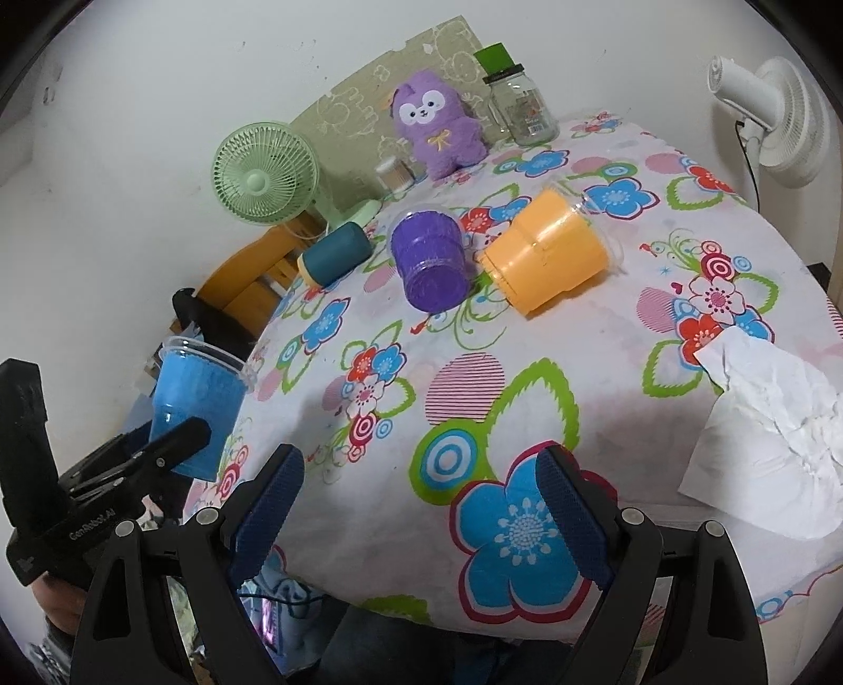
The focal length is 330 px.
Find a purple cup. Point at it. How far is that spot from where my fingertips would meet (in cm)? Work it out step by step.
Where the fingertips would meet: pixel (421, 449), depth ≈ 12.9 cm
Purple cup: pixel (425, 243), depth ≈ 25.3 cm
Ahead = object depth − fingertip depth = 25.3 − 12.9 = 12.4 cm
Right of the fingertips ≈ 0.4 cm
Down from the fingertips ≈ -13.2 cm
Straight-line distance = √(ahead² + right² + down²) = √(12.4² + 0.4² + (-13.2)²) = 18.1 cm
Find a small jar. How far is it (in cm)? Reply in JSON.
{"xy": [516, 100], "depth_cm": 36.8}
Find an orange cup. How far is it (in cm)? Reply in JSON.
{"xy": [551, 251], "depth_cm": 17.5}
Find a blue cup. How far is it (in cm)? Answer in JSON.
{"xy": [200, 379], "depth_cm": 16.6}
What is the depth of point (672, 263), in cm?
16.8
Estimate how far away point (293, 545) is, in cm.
20.8
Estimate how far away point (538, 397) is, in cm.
17.8
